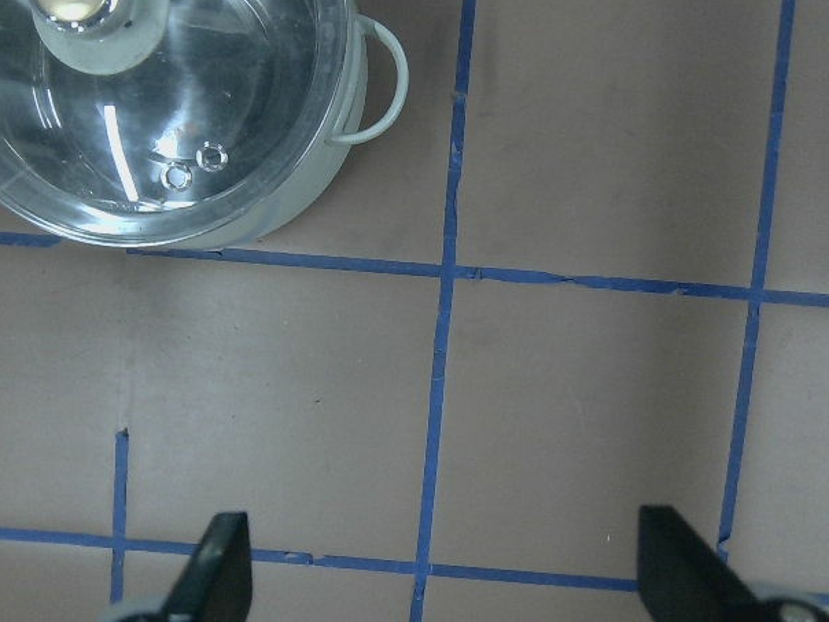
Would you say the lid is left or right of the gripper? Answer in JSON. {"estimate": "left"}
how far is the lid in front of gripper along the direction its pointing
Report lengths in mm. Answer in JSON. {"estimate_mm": 272}
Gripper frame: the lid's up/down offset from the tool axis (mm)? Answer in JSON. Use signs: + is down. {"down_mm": -153}
